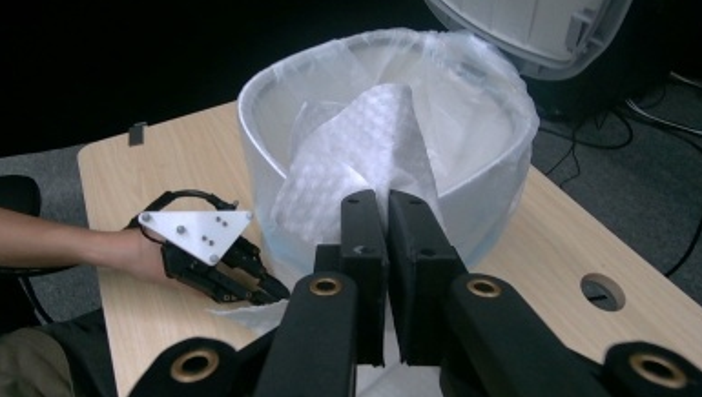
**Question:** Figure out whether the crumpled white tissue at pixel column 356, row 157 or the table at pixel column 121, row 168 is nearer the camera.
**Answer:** The crumpled white tissue.

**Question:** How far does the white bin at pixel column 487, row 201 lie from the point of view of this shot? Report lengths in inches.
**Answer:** About 10.4 inches.

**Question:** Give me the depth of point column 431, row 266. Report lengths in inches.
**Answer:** About 2.9 inches.

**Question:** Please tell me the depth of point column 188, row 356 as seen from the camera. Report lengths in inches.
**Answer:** About 2.2 inches.

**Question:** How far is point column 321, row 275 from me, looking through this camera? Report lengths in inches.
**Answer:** About 2.9 inches.

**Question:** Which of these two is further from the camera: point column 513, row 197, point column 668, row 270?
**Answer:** Point column 668, row 270.

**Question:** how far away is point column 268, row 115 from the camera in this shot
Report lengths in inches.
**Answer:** About 12.5 inches.

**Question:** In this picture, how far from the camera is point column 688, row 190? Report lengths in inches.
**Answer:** About 60.5 inches.

